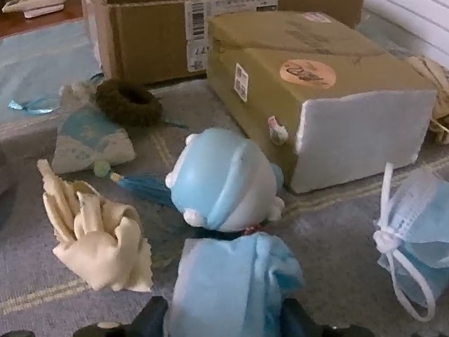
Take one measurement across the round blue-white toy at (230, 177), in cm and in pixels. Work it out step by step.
Physical size ≈ 4.9 cm
Edges: (171, 196), (273, 164)
Size in pixels = √((273 - 171)² + (196 - 164)²) = 107 px
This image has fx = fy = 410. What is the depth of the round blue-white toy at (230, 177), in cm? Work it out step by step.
Distance from the camera = focal length · physical size / size in pixels = 410 · 4.9 / 107 = 18.8 cm
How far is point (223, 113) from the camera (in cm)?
27.4
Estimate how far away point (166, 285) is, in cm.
17.8
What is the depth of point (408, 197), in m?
0.17
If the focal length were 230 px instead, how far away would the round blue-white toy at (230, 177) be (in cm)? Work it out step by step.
Distance from the camera = focal length · physical size / size in pixels = 230 · 4.9 / 107 = 10.5 cm
